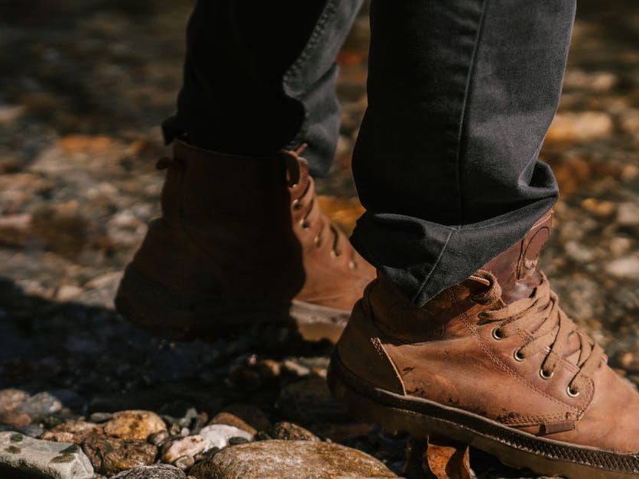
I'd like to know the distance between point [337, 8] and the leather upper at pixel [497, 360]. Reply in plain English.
Close to 28.5 centimetres.
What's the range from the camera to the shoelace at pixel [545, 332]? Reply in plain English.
Roughly 90.5 centimetres from the viewpoint.
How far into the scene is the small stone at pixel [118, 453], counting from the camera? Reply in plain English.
It's 91.5 centimetres away.
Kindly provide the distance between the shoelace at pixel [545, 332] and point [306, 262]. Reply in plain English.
roughly 22.8 centimetres
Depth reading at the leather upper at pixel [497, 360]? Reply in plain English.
I'd say 90.0 centimetres.
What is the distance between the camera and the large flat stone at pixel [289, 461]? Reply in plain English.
I'd say 88.7 centimetres.
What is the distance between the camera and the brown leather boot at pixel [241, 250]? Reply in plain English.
The camera is 101.4 centimetres from the brown leather boot at pixel [241, 250].
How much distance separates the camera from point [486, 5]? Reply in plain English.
Approximately 75.3 centimetres.
